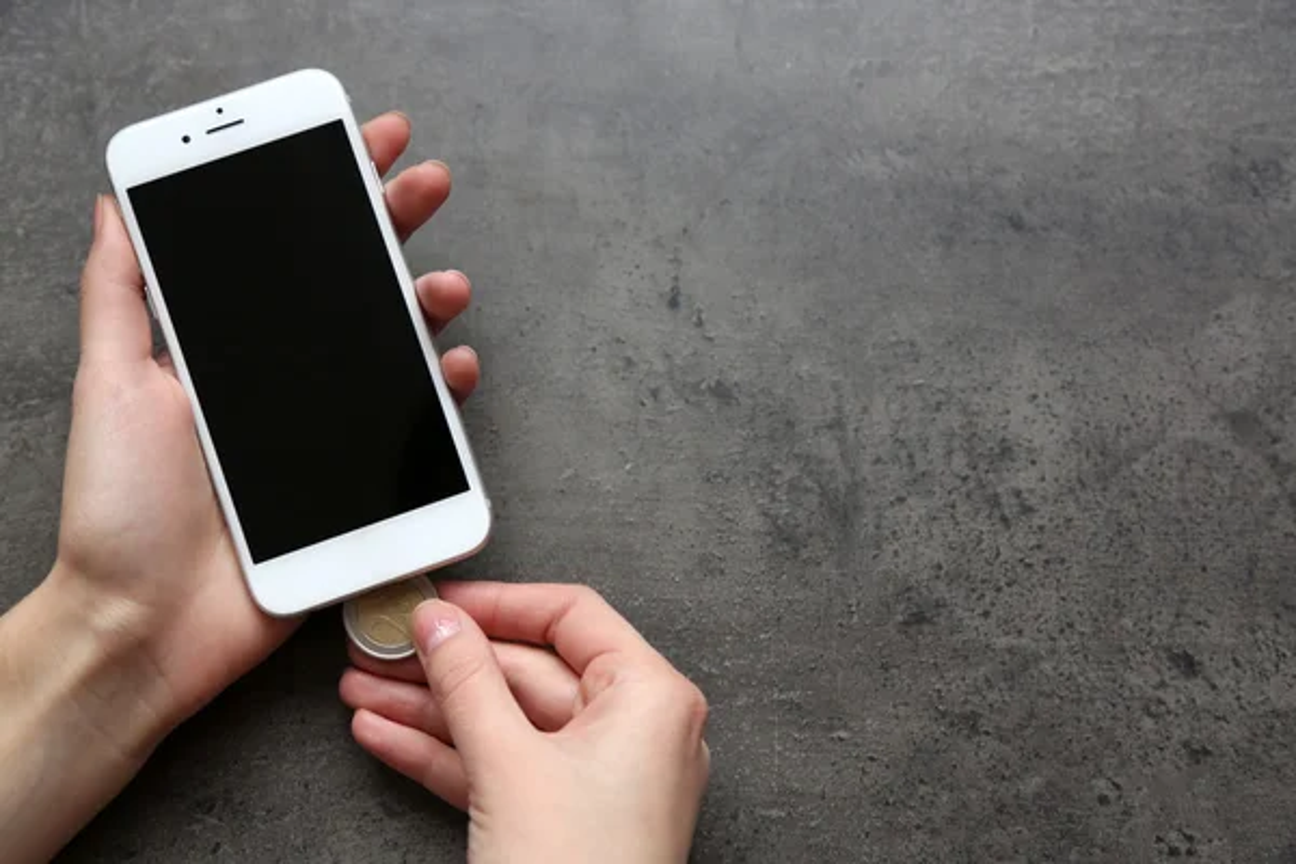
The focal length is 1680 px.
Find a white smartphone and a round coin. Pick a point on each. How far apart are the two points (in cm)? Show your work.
White smartphone: pixel (299, 342), depth ~ 44.3 cm
Round coin: pixel (387, 618), depth ~ 44.6 cm
Difference across the image ~ 7.7 cm
Depth difference = 44.6 - 44.3 = 0.3 cm
Distance = sqrt(difference across the image**2 + depth difference**2) = sqrt(7.7**2 + 0.3**2) = 7.7 cm
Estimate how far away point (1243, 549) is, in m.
0.47
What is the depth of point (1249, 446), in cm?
47.7
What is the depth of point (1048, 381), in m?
0.48
